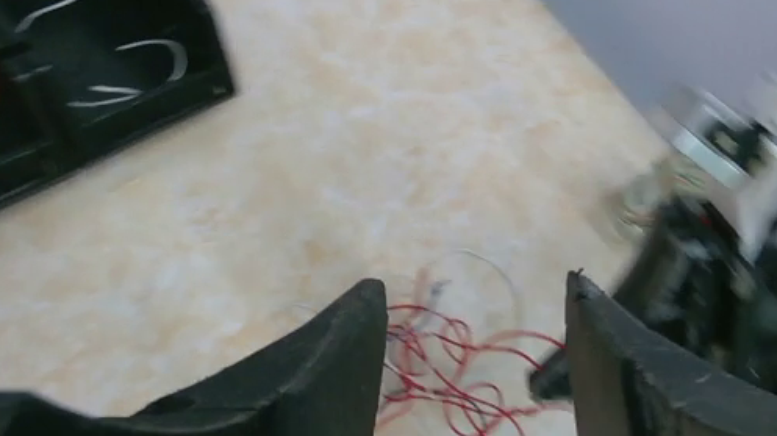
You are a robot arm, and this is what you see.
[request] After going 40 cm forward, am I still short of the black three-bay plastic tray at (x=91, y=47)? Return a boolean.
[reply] False
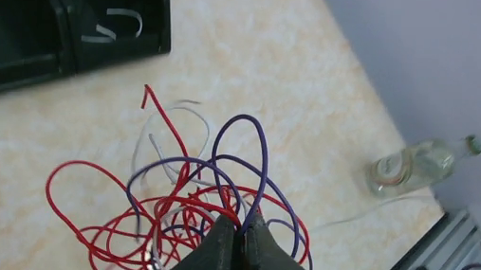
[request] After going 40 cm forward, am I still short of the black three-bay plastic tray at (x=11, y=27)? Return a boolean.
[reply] False
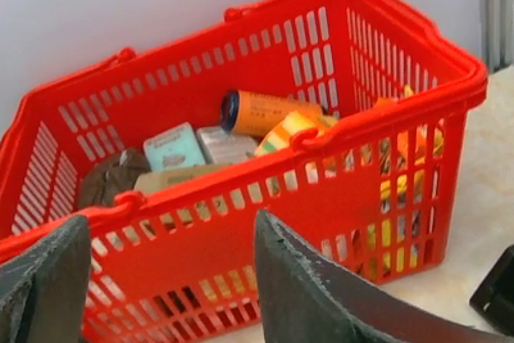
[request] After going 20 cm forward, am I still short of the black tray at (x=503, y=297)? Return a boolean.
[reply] False
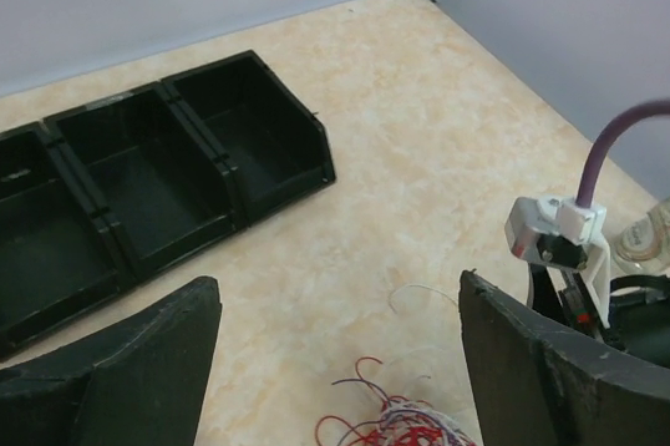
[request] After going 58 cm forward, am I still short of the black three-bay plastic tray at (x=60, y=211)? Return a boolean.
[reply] False
